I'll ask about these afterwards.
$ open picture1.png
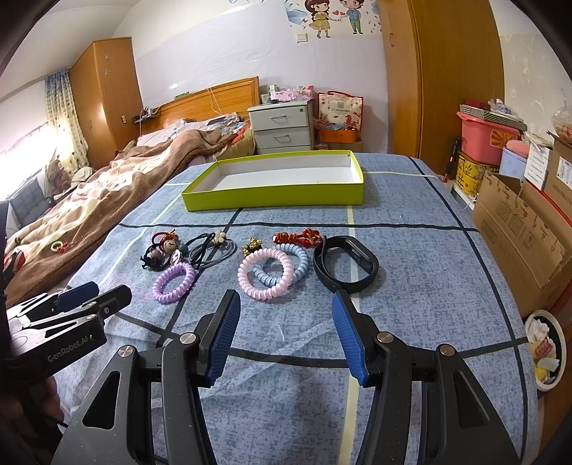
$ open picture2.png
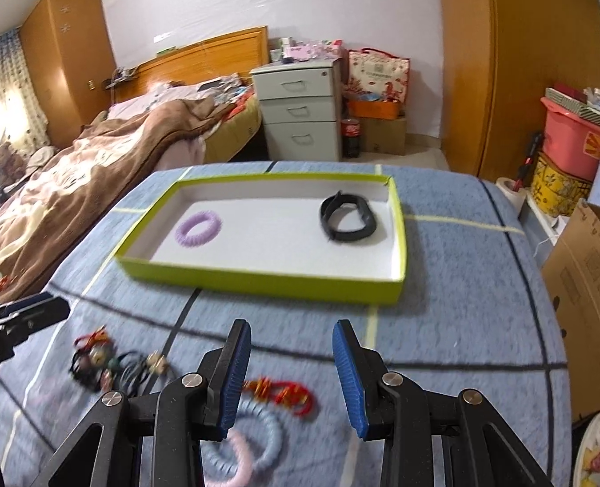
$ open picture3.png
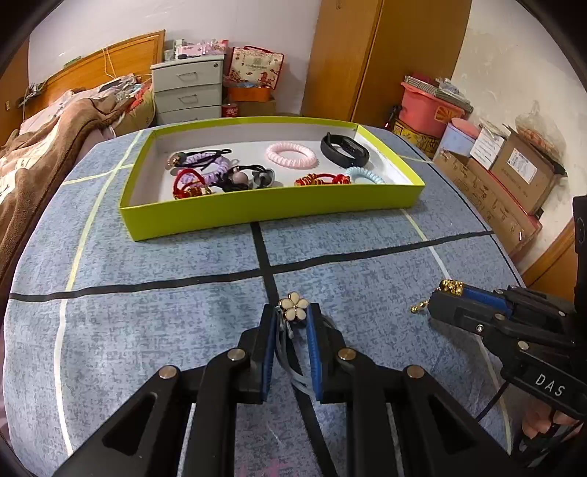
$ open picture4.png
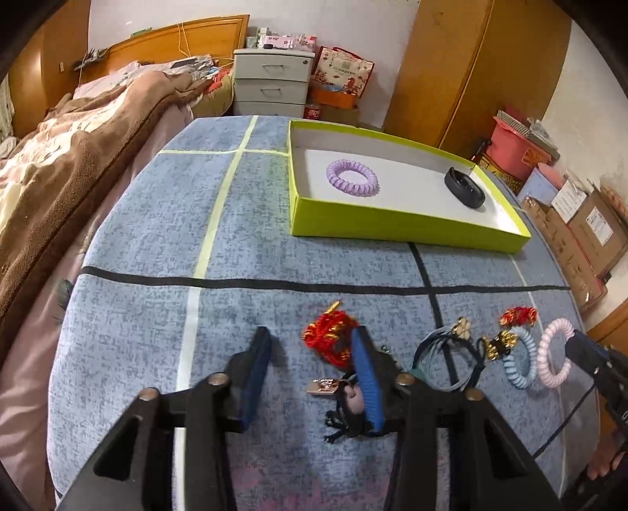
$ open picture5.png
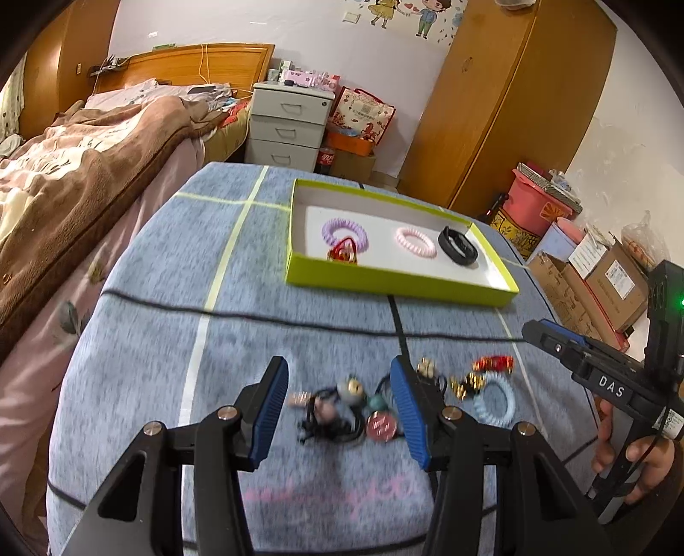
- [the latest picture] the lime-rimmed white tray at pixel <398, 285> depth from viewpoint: 9.1 in
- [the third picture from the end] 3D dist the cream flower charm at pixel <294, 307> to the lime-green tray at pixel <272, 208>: 3.0 in
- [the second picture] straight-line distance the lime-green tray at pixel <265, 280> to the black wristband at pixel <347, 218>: 4.8 in
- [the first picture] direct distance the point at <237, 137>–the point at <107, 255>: 49.1 in
